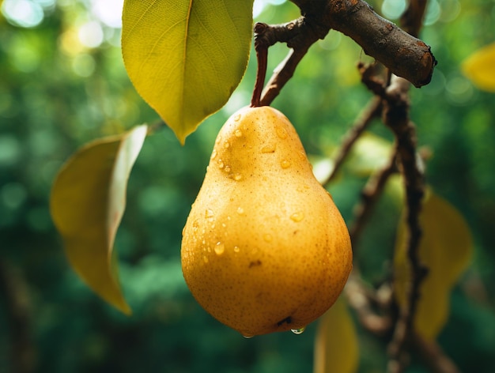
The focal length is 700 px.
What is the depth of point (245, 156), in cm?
28.4
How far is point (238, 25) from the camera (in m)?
0.27
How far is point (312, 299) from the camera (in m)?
0.26
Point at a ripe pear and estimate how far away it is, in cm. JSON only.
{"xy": [263, 230], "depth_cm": 25.6}
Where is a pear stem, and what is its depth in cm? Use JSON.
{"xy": [261, 64], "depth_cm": 28.1}
